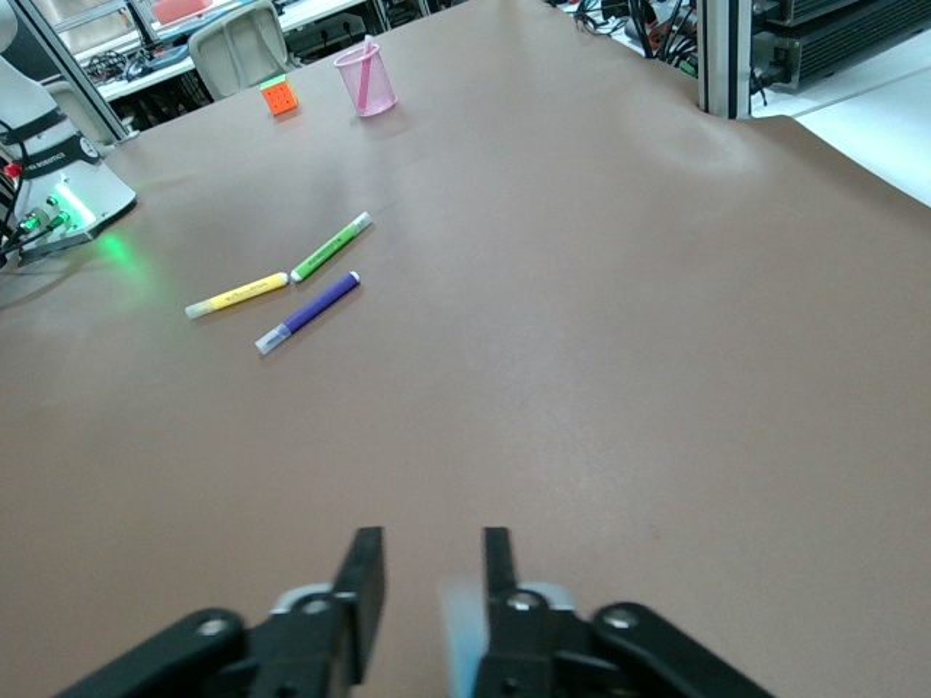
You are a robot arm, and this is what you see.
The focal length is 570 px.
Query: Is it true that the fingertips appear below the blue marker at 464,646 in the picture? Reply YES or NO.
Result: NO
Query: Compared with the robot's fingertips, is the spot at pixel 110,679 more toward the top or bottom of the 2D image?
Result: bottom
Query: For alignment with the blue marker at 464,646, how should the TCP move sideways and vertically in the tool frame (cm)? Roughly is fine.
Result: right 1 and down 12
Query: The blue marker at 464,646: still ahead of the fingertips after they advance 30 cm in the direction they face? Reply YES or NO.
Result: NO
